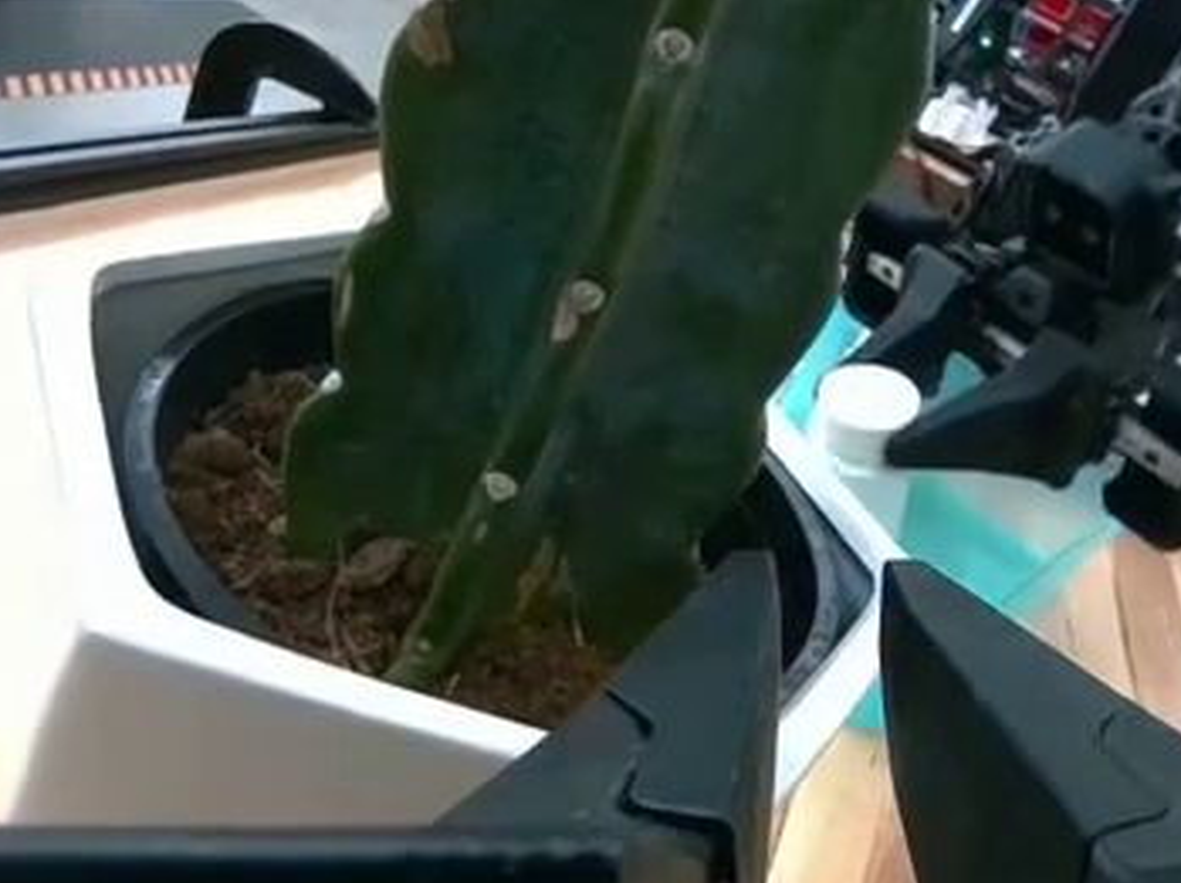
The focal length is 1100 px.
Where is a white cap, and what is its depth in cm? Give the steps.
Position in the image: (871, 397)
Opposite edges: (819, 383), (893, 432)
Span in the image = √((893 − 819)² + (432 − 383)²) = 89 px
Actual span ≈ 3.2 cm
Depth = focal length × actual span / span in the image = 1100 × 3.2 / 89 = 39.6 cm
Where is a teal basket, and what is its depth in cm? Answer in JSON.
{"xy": [1013, 566], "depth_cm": 42.8}
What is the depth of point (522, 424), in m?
0.148
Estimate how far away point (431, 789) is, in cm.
12.6
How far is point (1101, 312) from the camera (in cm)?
40.0
